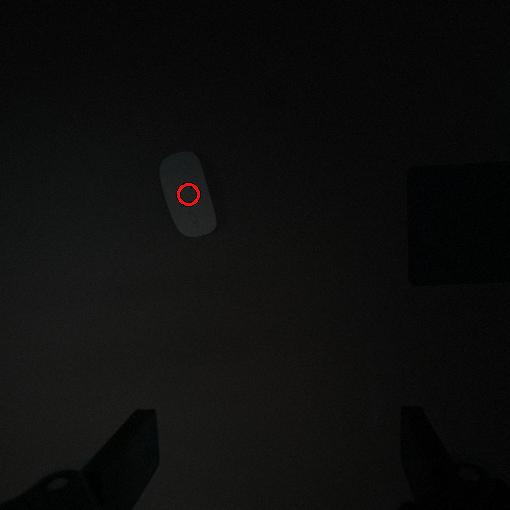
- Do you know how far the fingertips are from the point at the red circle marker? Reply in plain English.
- The straight-line distance between the gripper tips and the point at the red circle marker is 433mm.
